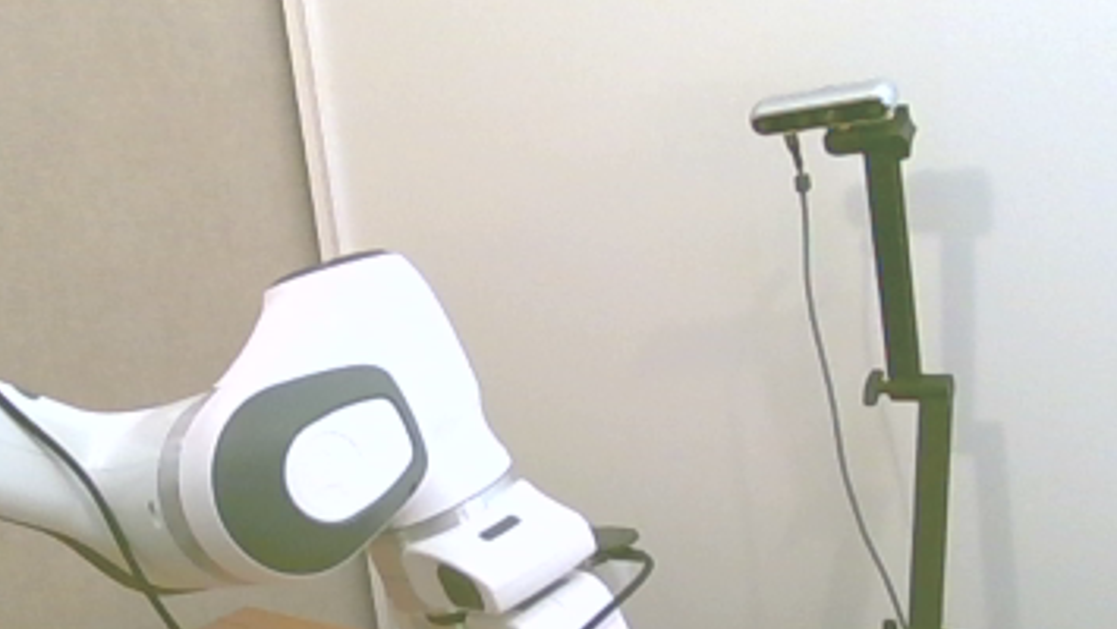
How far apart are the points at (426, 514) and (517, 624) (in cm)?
7.1
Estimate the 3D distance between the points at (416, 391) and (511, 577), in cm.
9.9
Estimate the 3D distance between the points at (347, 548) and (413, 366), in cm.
9.7
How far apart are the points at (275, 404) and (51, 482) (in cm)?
13.1
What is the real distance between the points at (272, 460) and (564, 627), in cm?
15.6
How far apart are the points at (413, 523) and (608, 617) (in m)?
0.104
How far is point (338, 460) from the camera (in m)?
0.543
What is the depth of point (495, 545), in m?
0.587
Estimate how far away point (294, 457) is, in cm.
53.1
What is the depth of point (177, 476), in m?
0.550
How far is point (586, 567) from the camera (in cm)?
59.2
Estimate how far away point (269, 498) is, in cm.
52.7
